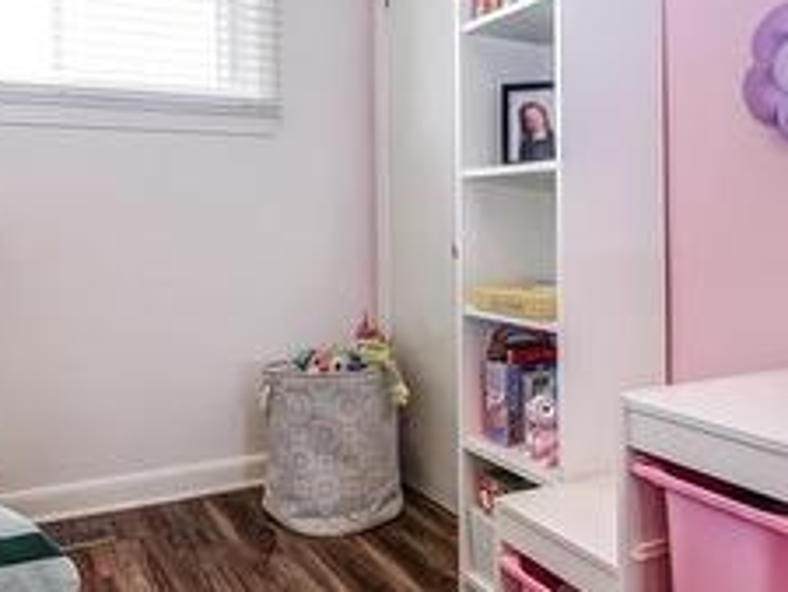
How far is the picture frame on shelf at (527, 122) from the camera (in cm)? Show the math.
Endpoints: (526, 82), (526, 163)
Real size ≈ 20.8 cm
Apparent size = 163 - 82 = 81 px
Focal length ≈ 790 px
Depth = focal length · real size / apparent size = 790 · 20.8 / 81 = 202.9 cm
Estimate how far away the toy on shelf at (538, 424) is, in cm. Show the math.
Endpoints: (542, 369), (542, 466)
Real size ≈ 22.1 cm
Apparent size = 466 - 369 = 97 px
Depth = focal length · real size / apparent size = 790 · 22.1 / 97 = 180.0 cm
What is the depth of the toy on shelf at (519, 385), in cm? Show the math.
Endpoints: (520, 328), (510, 446)
Real size ≈ 28.9 cm
Apparent size = √((520 - 510)² + (446 - 328)²) = 118 px
Depth = focal length · real size / apparent size = 790 · 28.9 / 118 = 193.5 cm
